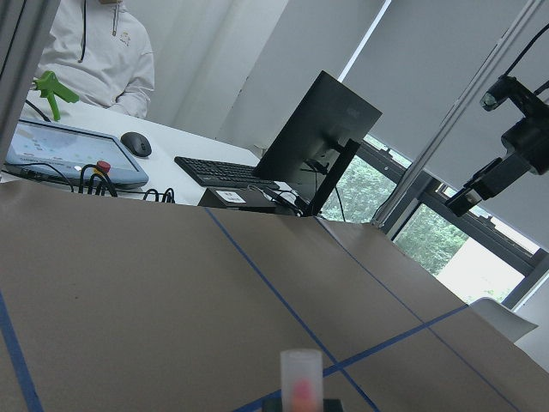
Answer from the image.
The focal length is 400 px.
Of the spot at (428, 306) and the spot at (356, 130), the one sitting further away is the spot at (356, 130).
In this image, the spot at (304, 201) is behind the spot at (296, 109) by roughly 451 millimeters.
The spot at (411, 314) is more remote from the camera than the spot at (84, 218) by 352 millimeters.
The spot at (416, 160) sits 1330 millimeters from the camera.
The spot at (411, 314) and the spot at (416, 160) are 597 millimeters apart.
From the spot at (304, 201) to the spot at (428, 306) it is 583 millimeters.
